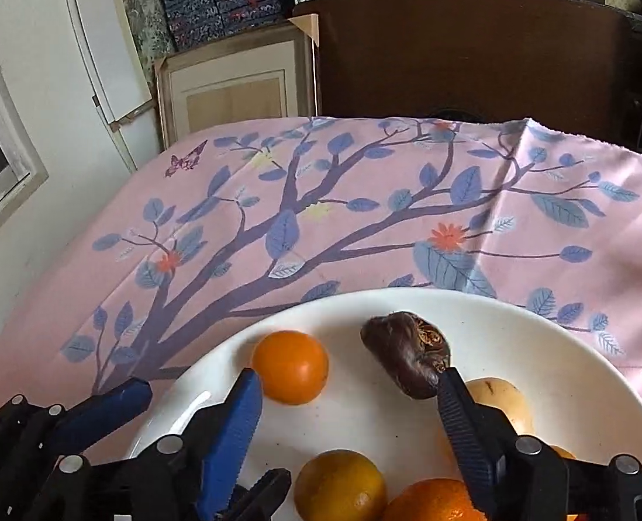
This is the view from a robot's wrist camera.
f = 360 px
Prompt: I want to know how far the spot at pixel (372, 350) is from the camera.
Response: Around 6.4 in

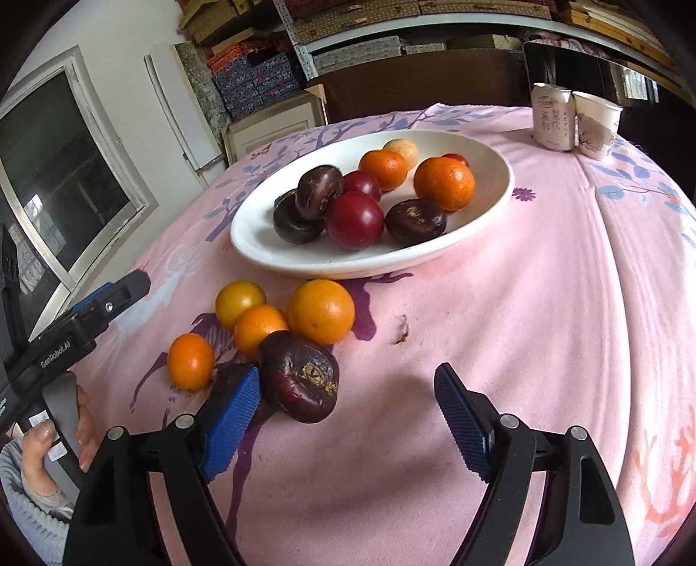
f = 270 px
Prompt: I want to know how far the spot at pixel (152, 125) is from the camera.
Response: Around 33.3 in

